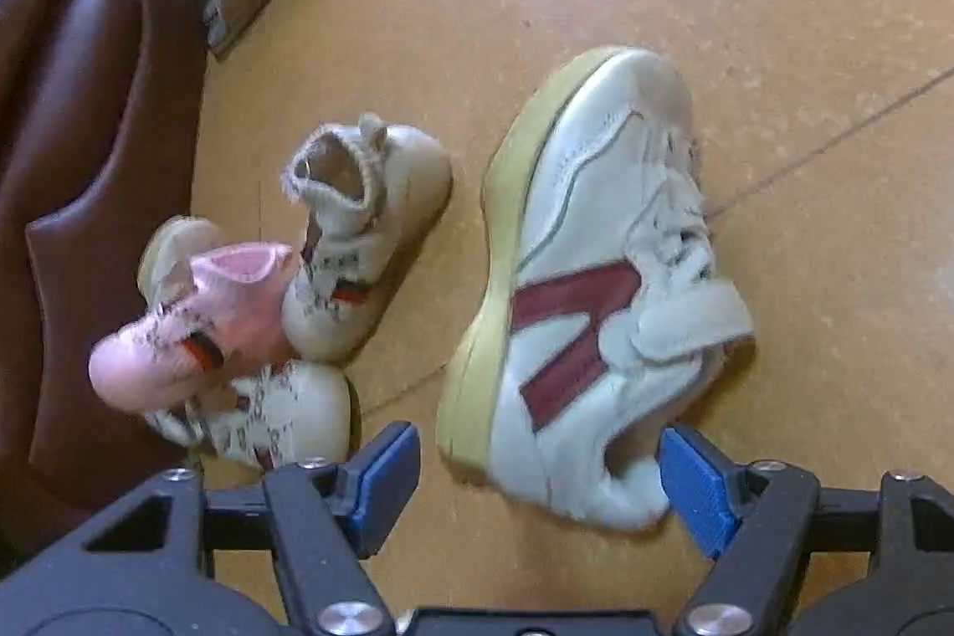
Can you see whether the white shoe at pixel column 605, row 320 or the pink shoe at pixel column 205, row 339 is farther from the camera?
[A] the white shoe [B] the pink shoe
Answer:
B
Does a 5cm opening suffice to grasp the white shoe at pixel column 605, row 320 across its width?
[A] No [B] Yes
Answer:
A
Find the distance between the pink shoe at pixel column 205, row 339 and the white shoe at pixel column 605, row 320.
[A] 23cm [B] 10cm [C] 15cm [D] 7cm
Answer:
A
Along its longest axis, how long is the white shoe at pixel column 605, row 320?
[A] 20cm [B] 8cm [C] 13cm
Answer:
C
